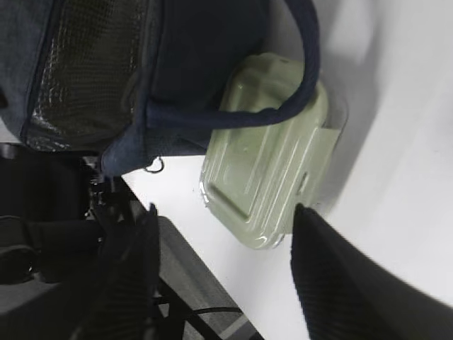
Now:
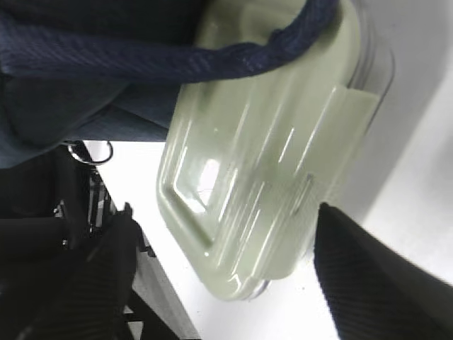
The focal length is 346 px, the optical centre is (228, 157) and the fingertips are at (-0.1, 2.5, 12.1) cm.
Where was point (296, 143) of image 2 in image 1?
[297, 156]
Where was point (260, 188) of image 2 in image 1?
[277, 182]
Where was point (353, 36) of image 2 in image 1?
[324, 103]
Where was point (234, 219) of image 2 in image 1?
[262, 201]
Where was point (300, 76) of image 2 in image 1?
[297, 121]
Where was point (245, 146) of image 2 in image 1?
[267, 158]
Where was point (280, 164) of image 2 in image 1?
[288, 167]
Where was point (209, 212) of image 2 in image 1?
[244, 198]
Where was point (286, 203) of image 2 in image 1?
[292, 189]
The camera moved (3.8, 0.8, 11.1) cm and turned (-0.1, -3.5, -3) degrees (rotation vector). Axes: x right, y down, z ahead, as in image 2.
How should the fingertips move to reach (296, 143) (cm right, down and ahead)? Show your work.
Match in image 1: (297, 156)
Lens distortion: small
Without the rotation = (297, 156) rotated by (0.1, 3.5, 3) degrees = (319, 160)
Shift in x = 319 - 296 = 23 px
Pixels from centre = 319 - 228 = 91 px
Depth = (focal length * move right - pixels from centre * move ahead) / shift = (346 * 3.8 - 91 * 11.1) / 23 = (1314.8 - 1010.1) / 23 = 304.7 / 23 = 13.2 cm
Right of the camera = (x - centre x) * depth / focal length = (296 - 228) * 13.2 / 346 = 2.6 cm
Down from the camera = (y - centre y) * depth / focal length = (143 - 157) * 13.2 / 346 = -0.5 cm
From the fingertips = (right, down, depth) - fingertips = (2.6, -0.5, 13.2) - (-0.1, 2.5, 12.1) = (2.7, -3.0, 1.1) cm
Between the fingers? no
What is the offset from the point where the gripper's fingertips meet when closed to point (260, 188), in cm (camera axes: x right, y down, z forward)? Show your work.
Match in image 1: (277, 182)
Lens distortion: small
Without the rotation = (277, 182) rotated by (0.1, 3.5, 3) degrees = (297, 185)
Shift in x = 297 - 260 = 37 px
Pixels from centre = 297 - 228 = 69 px
Depth = (focal length * move right - pixels from centre * move ahead) / shift = (346 * 3.8 - 69 * 11.1) / 37 = (1314.8 - 765.9) / 37 = 548.9 / 37 = 14.8 cm
Right of the camera = (x - centre x) * depth / focal length = (260 - 228) * 14.8 / 346 = 1.4 cm
Down from the camera = (y - centre y) * depth / focal length = (188 - 157) * 14.8 / 346 = 1.3 cm
From the fingertips = (right, down, depth) - fingertips = (1.4, 1.3, 14.8) - (-0.1, 2.5, 12.1) = (1.5, -1.2, 2.7) cm
Between the fingers? no
